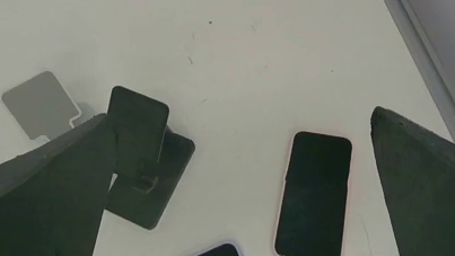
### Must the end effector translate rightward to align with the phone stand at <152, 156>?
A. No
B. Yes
A

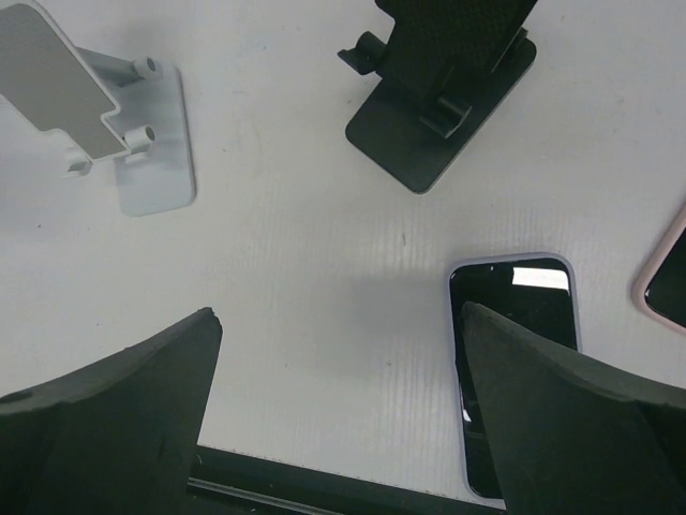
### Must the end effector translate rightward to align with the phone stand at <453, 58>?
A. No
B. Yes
B

